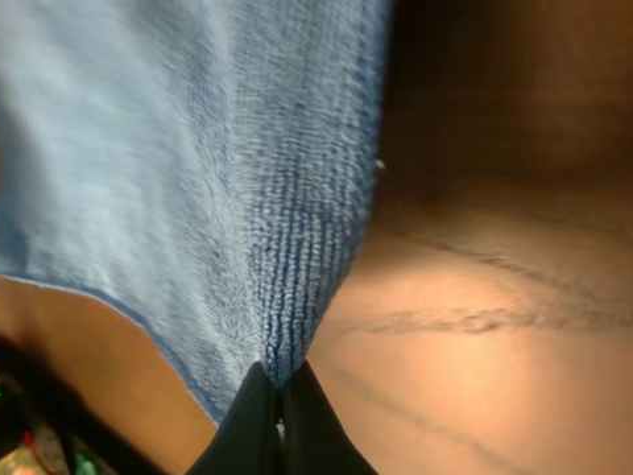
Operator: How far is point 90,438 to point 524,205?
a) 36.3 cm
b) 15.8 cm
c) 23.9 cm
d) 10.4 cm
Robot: a
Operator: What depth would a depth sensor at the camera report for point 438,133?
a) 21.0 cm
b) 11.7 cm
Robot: b
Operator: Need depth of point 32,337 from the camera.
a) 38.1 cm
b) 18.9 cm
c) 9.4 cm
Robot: a
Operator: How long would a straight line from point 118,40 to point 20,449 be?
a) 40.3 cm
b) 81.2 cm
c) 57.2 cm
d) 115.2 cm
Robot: a
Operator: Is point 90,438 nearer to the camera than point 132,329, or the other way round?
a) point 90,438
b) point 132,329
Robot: b
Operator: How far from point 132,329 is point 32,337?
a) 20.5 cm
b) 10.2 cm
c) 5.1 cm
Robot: a
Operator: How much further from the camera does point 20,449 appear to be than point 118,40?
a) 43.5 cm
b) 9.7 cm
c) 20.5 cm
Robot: c
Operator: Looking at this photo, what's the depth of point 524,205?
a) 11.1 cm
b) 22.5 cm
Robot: a
